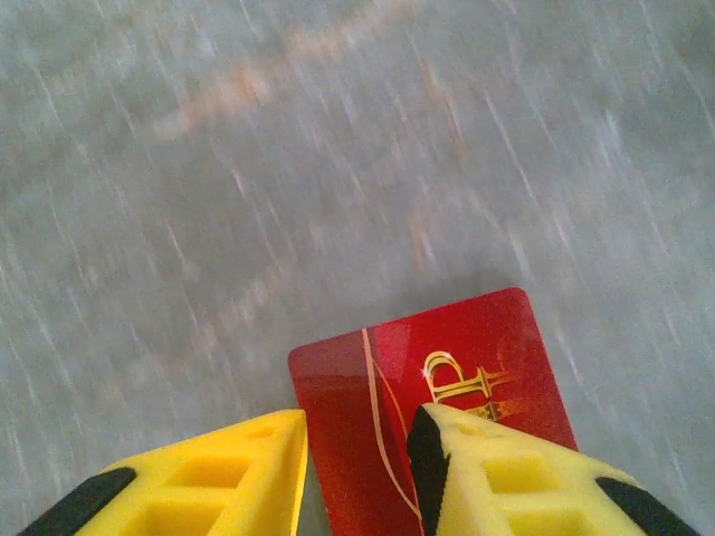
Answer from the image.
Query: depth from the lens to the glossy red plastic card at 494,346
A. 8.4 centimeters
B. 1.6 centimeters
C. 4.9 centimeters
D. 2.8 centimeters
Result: A
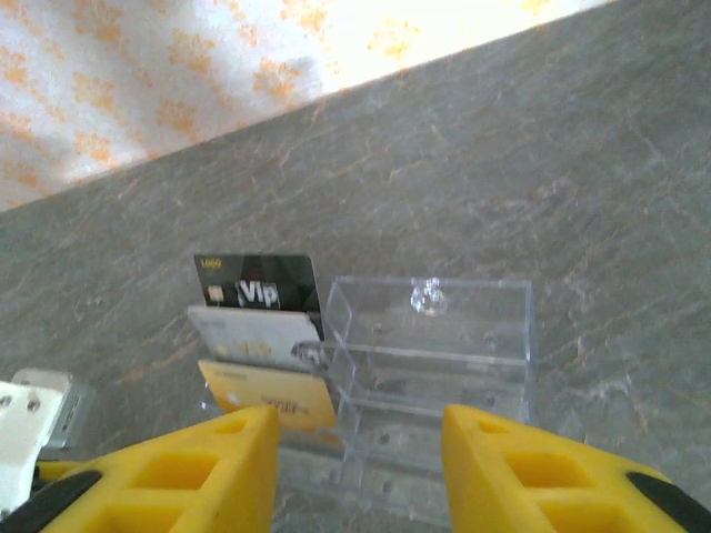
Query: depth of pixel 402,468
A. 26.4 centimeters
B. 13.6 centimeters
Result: A
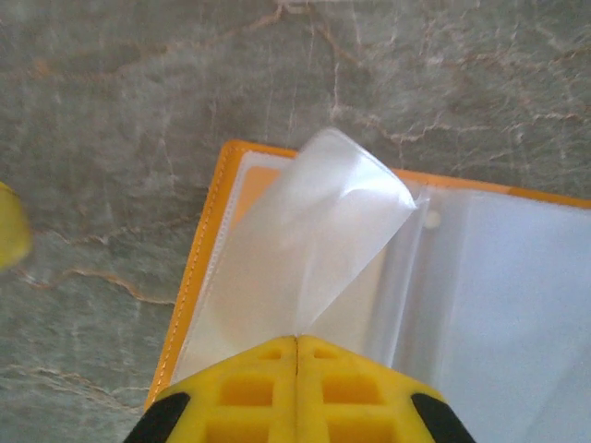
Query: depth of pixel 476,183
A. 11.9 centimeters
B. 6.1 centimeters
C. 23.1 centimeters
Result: A
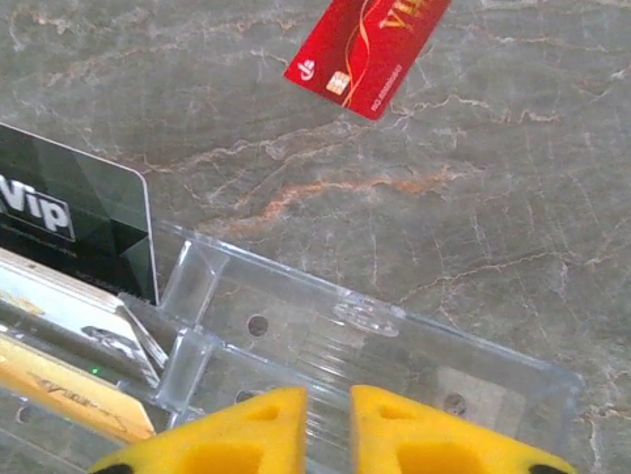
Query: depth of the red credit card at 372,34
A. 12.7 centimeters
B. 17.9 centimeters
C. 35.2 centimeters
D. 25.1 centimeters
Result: D
